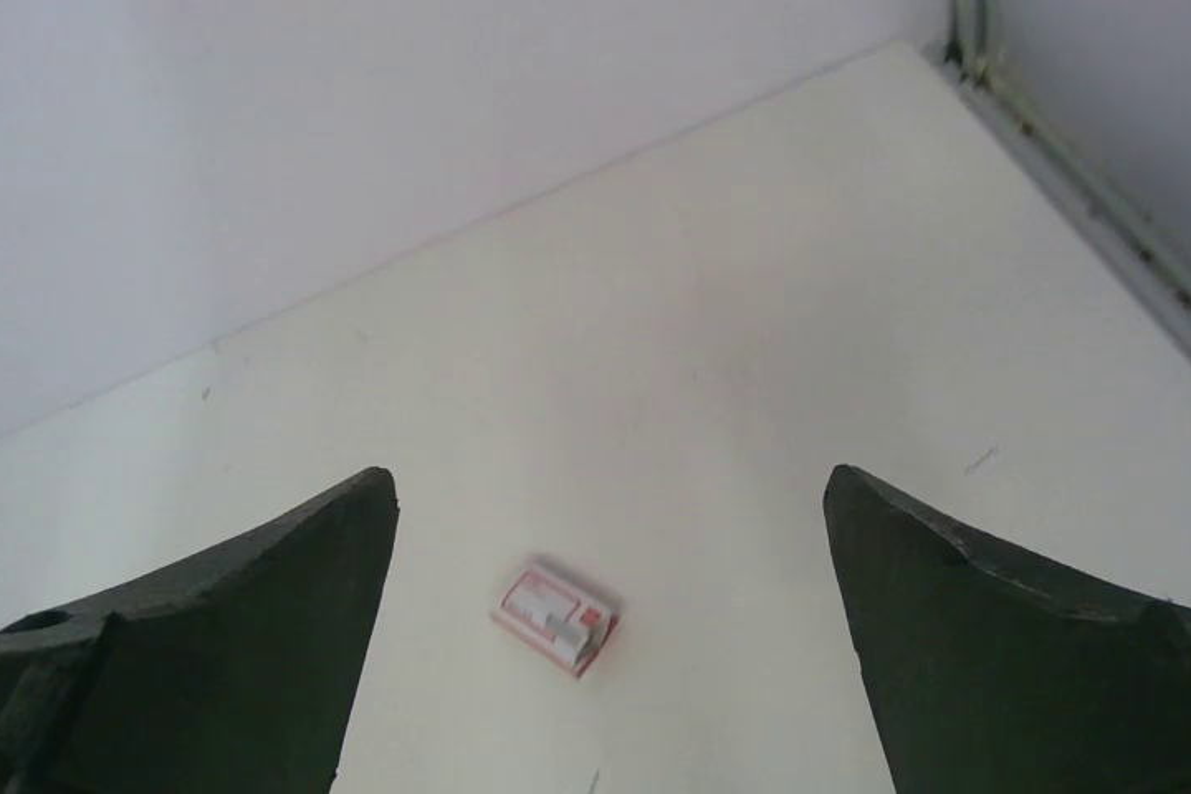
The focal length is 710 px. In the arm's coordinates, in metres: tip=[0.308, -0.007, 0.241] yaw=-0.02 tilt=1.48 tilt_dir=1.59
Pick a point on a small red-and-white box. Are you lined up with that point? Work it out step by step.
Small red-and-white box: pixel (551, 611)
Where the gripper would land, going straight down: (806, 694)
Error right in the image ≈ -0.136 m
Error up in the image ≈ 0.055 m
Image right, in the arm's axes = (cos(yaw), sin(yaw)) = (cos(-0.02), sin(-0.02)) = (1.000, -0.020)
Image up, in the arm's axes = (-sin(yaw), cos(yaw)) = (0.020, 1.000)
Move = error right × image right + error up × image up = -0.136 × (1.000, -0.020) + 0.055 × (0.020, 1.000) = (-0.135, 0.058) m
New position = tip + move = (0.308, -0.007) + (-0.135, 0.058) = (0.173, 0.051) m
Length of the move = √((-0.135)² + 0.058²) = 0.147 m
Lined up (within 0.02 m)? 0.147 ≥ 0.02, so no
